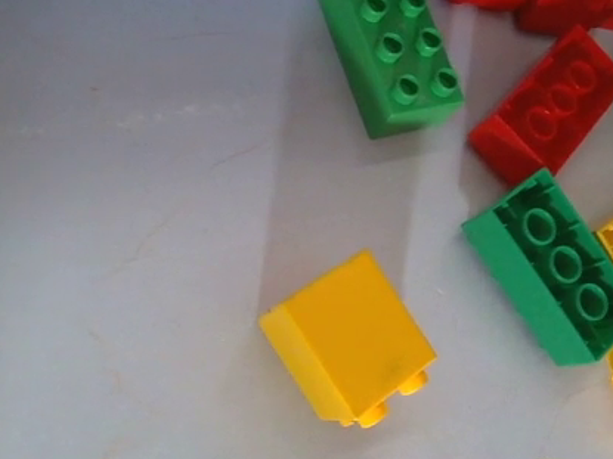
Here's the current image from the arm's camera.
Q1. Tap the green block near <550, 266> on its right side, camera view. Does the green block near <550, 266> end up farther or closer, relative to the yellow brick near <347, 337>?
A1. closer

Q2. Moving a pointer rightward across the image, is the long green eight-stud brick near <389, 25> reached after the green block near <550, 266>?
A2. no

